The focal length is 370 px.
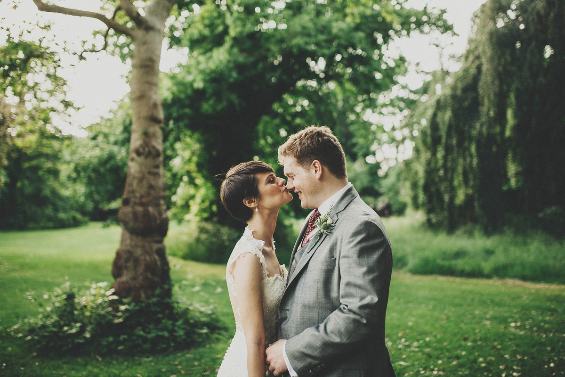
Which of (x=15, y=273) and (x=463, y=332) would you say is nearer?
(x=463, y=332)

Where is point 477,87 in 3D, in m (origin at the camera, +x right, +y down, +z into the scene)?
(4.95, -2.55, 9.52)

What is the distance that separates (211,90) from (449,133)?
264 inches

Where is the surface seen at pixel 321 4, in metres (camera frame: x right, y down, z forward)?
(1.21, -5.73, 11.65)

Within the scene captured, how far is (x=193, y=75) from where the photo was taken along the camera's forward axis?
1030cm

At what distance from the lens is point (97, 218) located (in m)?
39.4

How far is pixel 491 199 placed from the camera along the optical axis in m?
9.54

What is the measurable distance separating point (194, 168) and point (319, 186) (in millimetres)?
12454

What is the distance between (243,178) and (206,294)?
722cm

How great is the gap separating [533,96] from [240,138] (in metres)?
8.92

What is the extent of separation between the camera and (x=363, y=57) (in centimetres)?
1170

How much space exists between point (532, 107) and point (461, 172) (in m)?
2.46

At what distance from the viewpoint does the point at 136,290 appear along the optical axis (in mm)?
5836

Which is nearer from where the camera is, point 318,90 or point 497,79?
point 497,79

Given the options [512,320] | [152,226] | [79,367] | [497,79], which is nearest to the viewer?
[79,367]

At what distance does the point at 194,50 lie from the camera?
464 inches

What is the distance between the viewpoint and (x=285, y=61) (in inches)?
473

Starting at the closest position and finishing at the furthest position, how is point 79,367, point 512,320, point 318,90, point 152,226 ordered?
point 79,367 < point 152,226 < point 512,320 < point 318,90

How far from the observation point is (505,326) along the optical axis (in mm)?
6703

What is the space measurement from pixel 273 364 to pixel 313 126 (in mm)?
1496

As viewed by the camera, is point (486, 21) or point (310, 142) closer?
point (310, 142)

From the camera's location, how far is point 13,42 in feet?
16.9

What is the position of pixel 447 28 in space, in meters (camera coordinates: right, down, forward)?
(5.24, -5.07, 11.87)
